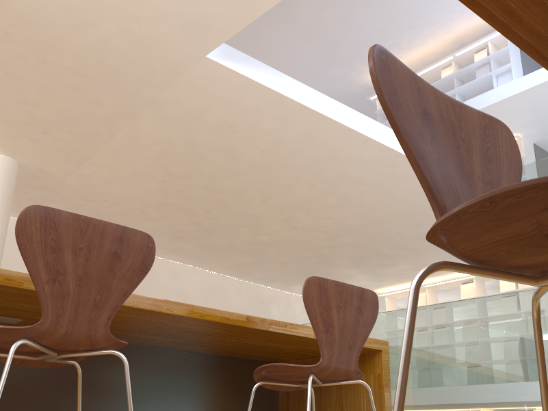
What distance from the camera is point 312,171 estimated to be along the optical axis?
677 centimetres

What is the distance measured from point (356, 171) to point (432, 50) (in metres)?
5.86

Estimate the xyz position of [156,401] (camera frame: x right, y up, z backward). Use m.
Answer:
(-0.55, -0.91, -2.78)

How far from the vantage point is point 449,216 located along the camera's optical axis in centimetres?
69

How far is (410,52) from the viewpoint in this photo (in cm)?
1157

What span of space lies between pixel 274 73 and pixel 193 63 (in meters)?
0.76

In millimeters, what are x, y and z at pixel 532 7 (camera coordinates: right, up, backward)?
(259, 199, -619)

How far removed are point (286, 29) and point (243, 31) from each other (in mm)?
765

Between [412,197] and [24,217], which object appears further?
[412,197]

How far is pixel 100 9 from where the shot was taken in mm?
4499

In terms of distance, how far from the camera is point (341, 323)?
2.13 meters

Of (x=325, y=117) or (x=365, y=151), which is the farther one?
(x=365, y=151)

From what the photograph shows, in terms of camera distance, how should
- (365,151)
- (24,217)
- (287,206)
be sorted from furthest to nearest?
(287,206) → (365,151) → (24,217)

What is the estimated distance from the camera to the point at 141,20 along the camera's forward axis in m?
4.63

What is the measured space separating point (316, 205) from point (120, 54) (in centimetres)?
337

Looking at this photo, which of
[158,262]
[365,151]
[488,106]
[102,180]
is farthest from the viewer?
[158,262]

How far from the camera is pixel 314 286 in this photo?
6.85 ft

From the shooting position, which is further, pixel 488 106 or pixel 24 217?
pixel 488 106

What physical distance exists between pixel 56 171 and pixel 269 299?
197 inches

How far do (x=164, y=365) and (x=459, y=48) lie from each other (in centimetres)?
1024

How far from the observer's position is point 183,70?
17.1ft

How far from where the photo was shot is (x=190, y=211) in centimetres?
790

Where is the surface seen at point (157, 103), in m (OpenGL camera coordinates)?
(-1.09, 0.95, -5.68)
